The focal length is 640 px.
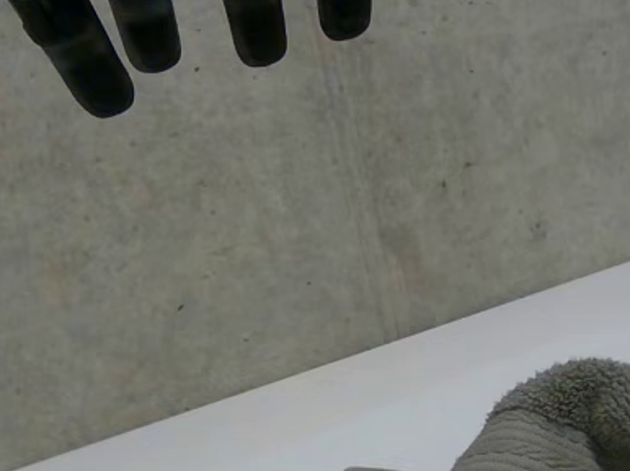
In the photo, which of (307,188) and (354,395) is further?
(307,188)

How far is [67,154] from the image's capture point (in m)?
0.59

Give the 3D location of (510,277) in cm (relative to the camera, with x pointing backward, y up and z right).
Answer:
(-74.0, -5.0, 23.0)

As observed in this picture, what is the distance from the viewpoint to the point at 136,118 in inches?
24.13

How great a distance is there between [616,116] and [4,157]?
0.69 m

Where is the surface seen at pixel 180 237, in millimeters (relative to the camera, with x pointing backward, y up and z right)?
(-625, -2, -128)

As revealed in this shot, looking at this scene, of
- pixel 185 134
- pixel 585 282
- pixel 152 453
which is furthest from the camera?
pixel 585 282

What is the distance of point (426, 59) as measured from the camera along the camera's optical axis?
706 mm

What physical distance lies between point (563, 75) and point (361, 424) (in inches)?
20.19

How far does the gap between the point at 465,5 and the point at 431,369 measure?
1.357ft

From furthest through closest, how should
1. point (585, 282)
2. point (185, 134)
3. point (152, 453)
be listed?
point (585, 282) → point (185, 134) → point (152, 453)

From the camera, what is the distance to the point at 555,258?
0.76 meters

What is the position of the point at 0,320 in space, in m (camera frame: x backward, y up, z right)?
(-0.578, -0.076, -0.276)

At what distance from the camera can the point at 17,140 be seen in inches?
22.95

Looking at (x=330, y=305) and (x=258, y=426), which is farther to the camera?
(x=330, y=305)

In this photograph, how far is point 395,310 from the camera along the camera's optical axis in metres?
0.69

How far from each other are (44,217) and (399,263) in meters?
0.35

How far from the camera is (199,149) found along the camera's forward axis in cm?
63.1

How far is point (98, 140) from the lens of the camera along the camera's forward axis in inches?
23.75

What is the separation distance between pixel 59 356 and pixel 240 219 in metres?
0.21

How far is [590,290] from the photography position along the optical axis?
0.70m

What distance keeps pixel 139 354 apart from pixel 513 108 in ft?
1.61
